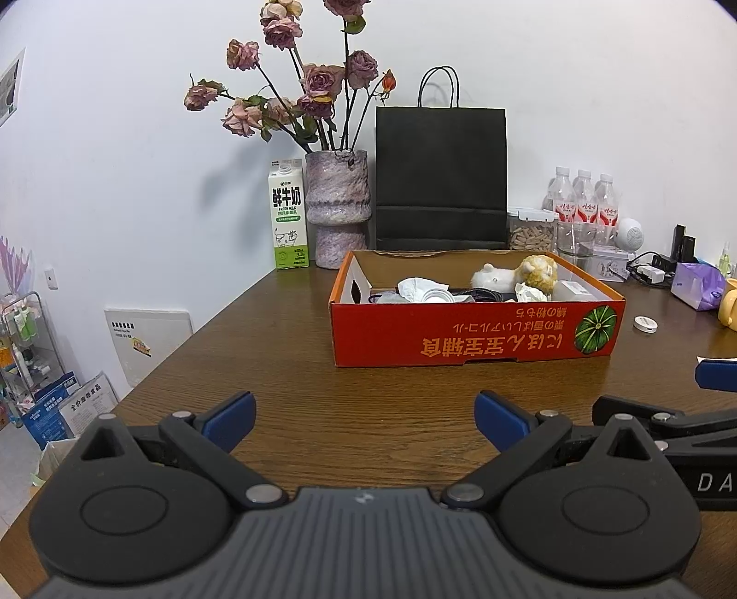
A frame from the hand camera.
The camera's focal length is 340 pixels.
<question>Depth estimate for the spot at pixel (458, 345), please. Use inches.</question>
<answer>About 13.2 in</answer>
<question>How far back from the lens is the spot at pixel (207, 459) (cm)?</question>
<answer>About 6.9 cm</answer>
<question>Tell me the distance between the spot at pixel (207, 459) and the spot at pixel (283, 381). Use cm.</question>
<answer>About 27.5 cm</answer>
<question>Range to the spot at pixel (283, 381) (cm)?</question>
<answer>About 33.8 cm</answer>
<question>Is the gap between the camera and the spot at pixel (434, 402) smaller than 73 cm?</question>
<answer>Yes</answer>
